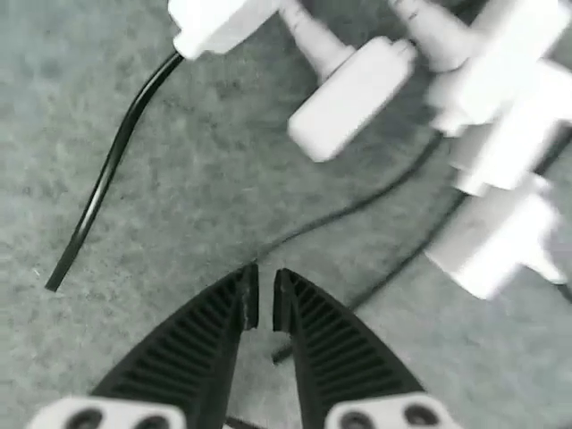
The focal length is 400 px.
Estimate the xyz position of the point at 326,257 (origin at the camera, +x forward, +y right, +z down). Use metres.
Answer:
(0.197, 0.022, 0.023)

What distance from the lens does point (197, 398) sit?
0.08 meters

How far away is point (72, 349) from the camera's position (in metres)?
0.21

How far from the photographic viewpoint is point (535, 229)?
0.16 meters

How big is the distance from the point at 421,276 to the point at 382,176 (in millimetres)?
55

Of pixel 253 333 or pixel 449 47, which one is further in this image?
pixel 253 333

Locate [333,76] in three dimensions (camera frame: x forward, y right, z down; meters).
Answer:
(0.146, 0.019, -0.048)

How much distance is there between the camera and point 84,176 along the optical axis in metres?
0.18

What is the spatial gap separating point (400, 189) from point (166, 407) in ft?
0.47

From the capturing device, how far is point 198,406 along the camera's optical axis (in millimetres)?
79

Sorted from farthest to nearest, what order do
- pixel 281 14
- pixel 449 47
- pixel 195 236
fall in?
pixel 195 236, pixel 281 14, pixel 449 47

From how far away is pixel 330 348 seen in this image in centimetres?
9.5

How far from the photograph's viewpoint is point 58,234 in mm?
191

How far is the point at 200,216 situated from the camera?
0.19m

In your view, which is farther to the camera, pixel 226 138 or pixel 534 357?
pixel 534 357

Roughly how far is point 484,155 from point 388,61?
0.157 feet

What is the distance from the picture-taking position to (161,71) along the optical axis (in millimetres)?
171

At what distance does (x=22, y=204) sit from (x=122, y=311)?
6.8 cm

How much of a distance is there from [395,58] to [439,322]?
0.14 metres

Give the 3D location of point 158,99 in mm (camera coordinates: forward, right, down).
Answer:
(174, -53, -47)

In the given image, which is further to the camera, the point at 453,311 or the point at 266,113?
the point at 453,311

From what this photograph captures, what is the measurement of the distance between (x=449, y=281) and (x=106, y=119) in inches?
6.97

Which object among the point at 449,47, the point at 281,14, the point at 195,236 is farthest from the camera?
the point at 195,236
